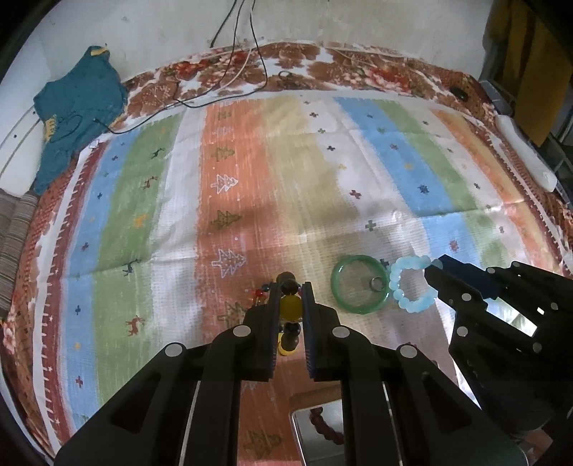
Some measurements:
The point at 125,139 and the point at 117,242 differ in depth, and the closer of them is the point at 117,242.
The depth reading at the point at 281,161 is 0.344 m.
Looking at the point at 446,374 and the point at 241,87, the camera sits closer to the point at 446,374.
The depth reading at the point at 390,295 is 0.243 m.
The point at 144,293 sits 0.227 m from the camera.
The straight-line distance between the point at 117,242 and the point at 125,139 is 0.316 m.
